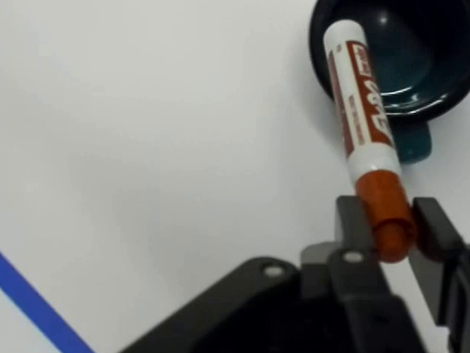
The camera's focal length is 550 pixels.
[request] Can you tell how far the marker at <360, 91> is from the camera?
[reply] 21.3 centimetres
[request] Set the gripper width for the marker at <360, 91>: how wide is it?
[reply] 1.7 centimetres
